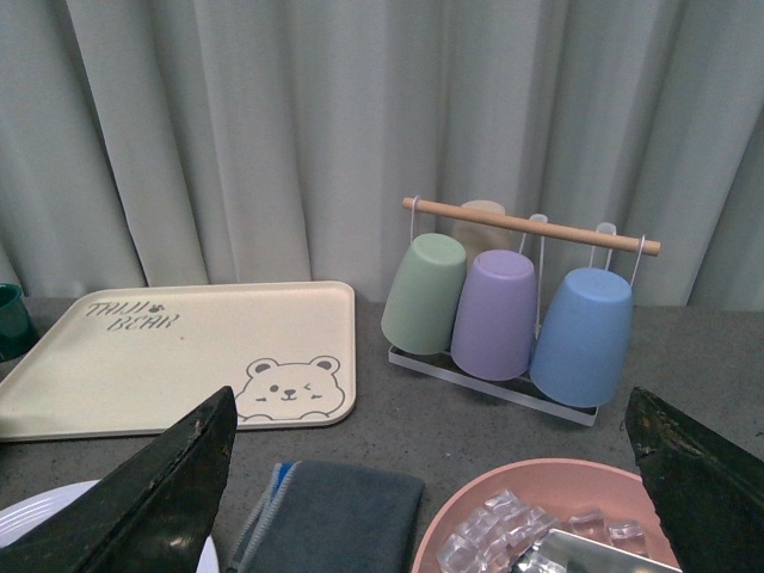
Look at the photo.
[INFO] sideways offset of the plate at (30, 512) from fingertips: Left by 0.28 meters.
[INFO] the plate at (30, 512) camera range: 0.37 meters.
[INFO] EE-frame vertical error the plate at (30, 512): Down by 0.26 meters.
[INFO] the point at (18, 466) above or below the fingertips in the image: Below.
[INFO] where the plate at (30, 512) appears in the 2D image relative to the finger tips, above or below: Below.
